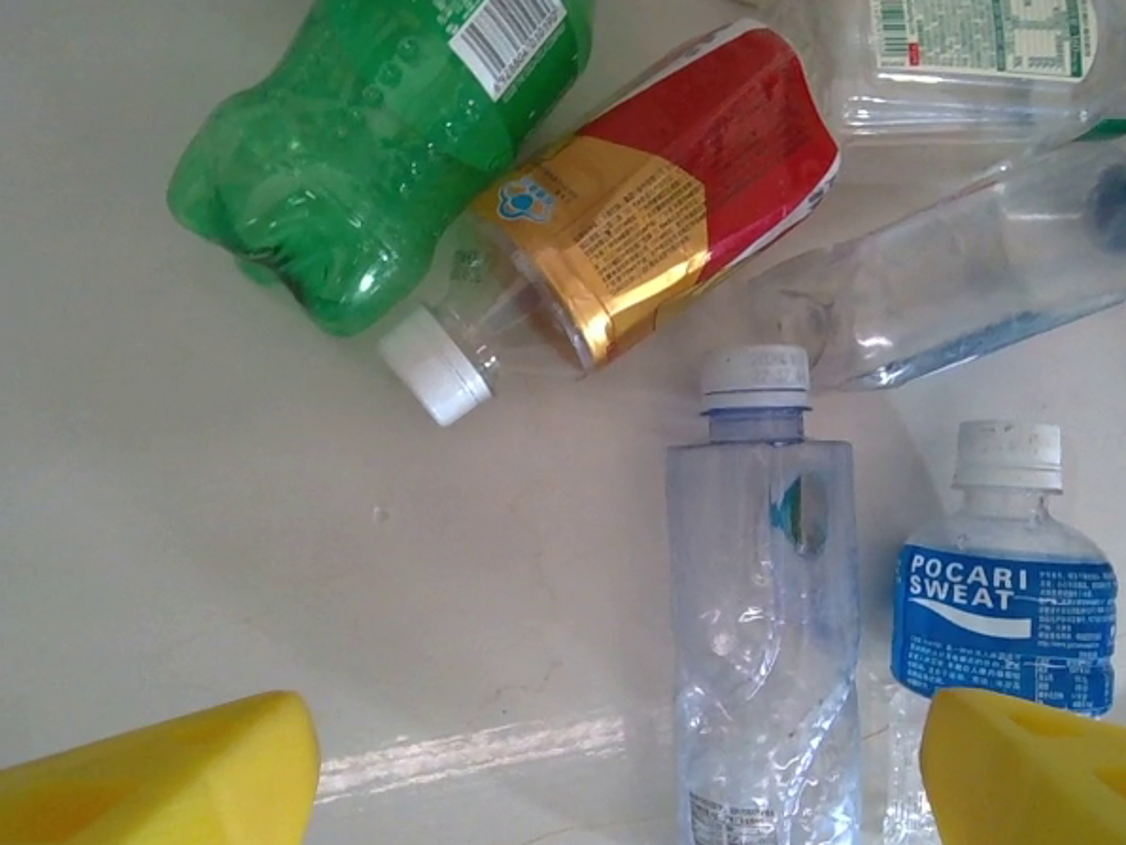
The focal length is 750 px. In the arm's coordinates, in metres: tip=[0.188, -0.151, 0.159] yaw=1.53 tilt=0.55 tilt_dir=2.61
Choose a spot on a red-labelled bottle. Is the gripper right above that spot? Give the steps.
Red-labelled bottle: at (643, 189)
Where the gripper would land: (489, 580)
Offset right in the image ≈ 0.032 m
Offset up in the image ≈ 0.102 m
Image right, in the arm's axes = (cos(yaw), sin(yaw)) = (cos(1.53), sin(1.53)) = (0.041, 0.999)
Image up, in the arm's axes = (-sin(yaw), cos(yaw)) = (-0.999, 0.041)
Move = offset right * image right + offset up * image up = 0.032 * (0.041, 0.999) + 0.102 * (-0.999, 0.041) = (-0.101, 0.036) m
New position = tip + move = (0.188, -0.151) + (-0.101, 0.036) = (0.087, -0.115) m
Distance to move = sqrt((-0.101)^2 + 0.036^2) = 0.107 m
Lined up (within 0.02 m)? 0.107 >= 0.02, so no
